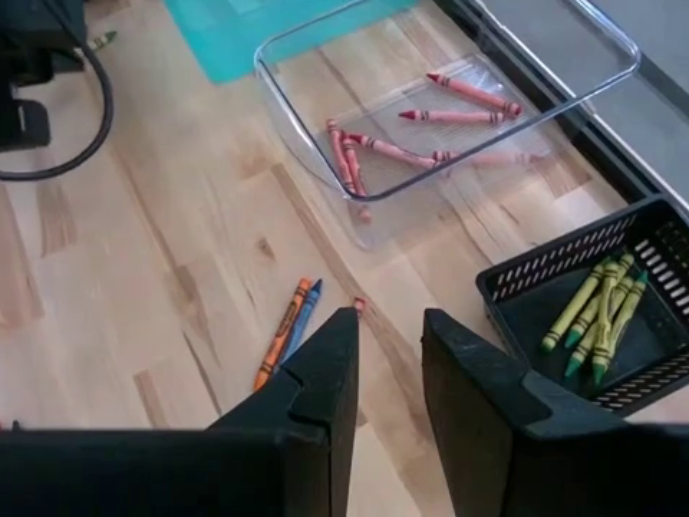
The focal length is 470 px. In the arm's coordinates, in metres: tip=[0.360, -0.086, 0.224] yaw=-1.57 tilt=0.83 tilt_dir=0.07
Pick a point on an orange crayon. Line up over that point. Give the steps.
Orange crayon: at (294, 303)
Spot straight below the gripper: (392, 436)
Gap right in the image: about -0.070 m
Gap up in the image: about 0.092 m
Image right, in the arm's axes = (cos(yaw), sin(yaw)) = (cos(-1.57), sin(-1.57)) = (0.001, -1.000)
Image up, in the arm's axes = (-sin(yaw), cos(yaw)) = (1.000, 0.001)
Move = gap right * image right + gap up * image up = -0.070 * (0.001, -1.000) + 0.092 * (1.000, 0.001) = (0.092, 0.070) m
Goal = tip + move = (0.360, -0.086) + (0.092, 0.070) = (0.452, -0.016) m
Distance to move = sqrt(0.092^2 + 0.070^2) = 0.116 m
Lined up already (within 0.02 m)? 0.116 >= 0.02, so no
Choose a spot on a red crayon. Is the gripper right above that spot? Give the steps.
Red crayon: at (461, 86)
Spot straight below the gripper: (392, 436)
Gap right in the image: about 0.071 m
Gap up in the image: about 0.298 m
Image right, in the arm's axes = (cos(yaw), sin(yaw)) = (cos(-1.57), sin(-1.57)) = (0.001, -1.000)
Image up, in the arm's axes = (-sin(yaw), cos(yaw)) = (1.000, 0.001)
Move = gap right * image right + gap up * image up = 0.071 * (0.001, -1.000) + 0.298 * (1.000, 0.001) = (0.298, -0.071) m
Goal = tip + move = (0.360, -0.086) + (0.298, -0.071) = (0.658, -0.157) m
Distance to move = sqrt(0.298^2 + (-0.071)^2) = 0.306 m
Lined up (within 0.02 m)? 0.306 >= 0.02, so no
